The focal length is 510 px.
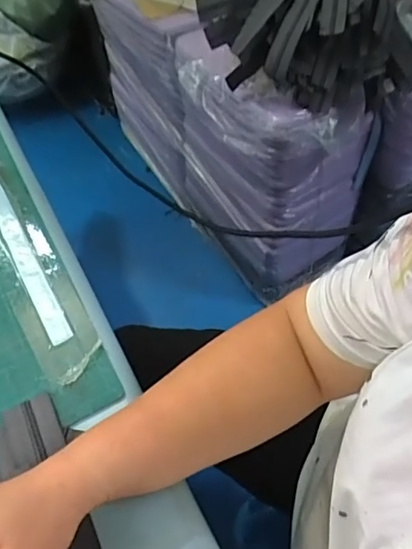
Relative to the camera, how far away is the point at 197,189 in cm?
128.7

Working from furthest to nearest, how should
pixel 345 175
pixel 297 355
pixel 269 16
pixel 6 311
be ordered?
1. pixel 345 175
2. pixel 269 16
3. pixel 6 311
4. pixel 297 355

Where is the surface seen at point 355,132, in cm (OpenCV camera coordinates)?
(28.8, -27.1, 97.6)

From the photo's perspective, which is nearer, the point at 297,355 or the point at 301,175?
the point at 297,355

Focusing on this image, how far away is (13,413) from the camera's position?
413 mm

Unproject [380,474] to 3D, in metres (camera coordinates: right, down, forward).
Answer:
(0.098, 0.112, 0.278)

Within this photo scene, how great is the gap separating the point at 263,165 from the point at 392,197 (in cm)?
32.8

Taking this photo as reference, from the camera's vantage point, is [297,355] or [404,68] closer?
[297,355]

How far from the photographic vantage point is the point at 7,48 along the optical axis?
56.00 inches

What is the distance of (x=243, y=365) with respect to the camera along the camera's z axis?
0.379 m

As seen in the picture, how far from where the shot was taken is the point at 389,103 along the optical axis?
92.4cm

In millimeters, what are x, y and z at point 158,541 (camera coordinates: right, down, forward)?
(-33, 190, 358)

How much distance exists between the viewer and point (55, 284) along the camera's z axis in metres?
0.466

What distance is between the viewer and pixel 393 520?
274 mm

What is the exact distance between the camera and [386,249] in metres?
0.330

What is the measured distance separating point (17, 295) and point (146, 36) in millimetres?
871

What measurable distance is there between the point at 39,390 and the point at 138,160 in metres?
1.180

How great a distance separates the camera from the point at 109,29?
1257 mm

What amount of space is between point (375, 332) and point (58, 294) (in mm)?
280

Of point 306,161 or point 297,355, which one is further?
point 306,161

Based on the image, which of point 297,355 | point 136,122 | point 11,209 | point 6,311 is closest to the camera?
point 297,355

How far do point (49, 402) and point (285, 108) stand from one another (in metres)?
0.687

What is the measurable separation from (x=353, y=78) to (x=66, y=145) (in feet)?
2.674
